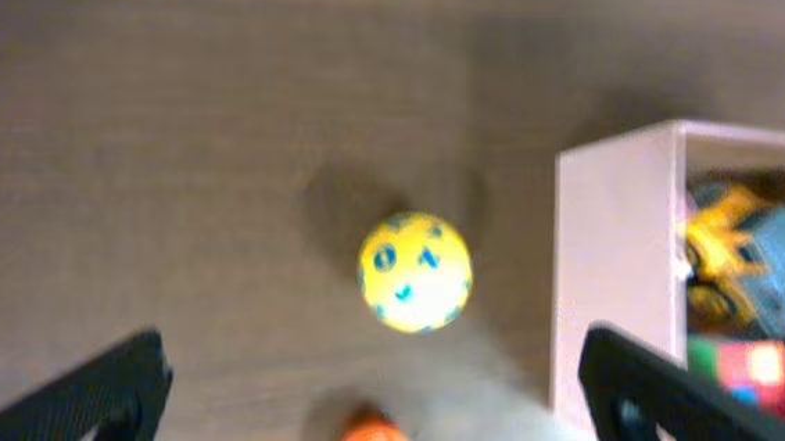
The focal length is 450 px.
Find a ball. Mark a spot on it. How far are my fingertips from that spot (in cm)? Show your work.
Where the fingertips would meet: at (374, 351), depth ≈ 9.5 cm
Ball: at (415, 269), depth ≈ 23.8 cm
Ahead = object depth - fingertip depth = 23.8 - 9.5 = 14.3 cm
Right of the fingertips ≈ 2.0 cm
Down from the fingertips ≈ 0.7 cm
Total distance = √(ahead² + right² + down²) = √(14.3² + 2.0² + 0.7²) = 14.5 cm
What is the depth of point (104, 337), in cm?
26.4
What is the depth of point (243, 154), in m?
0.291
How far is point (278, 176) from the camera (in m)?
0.294
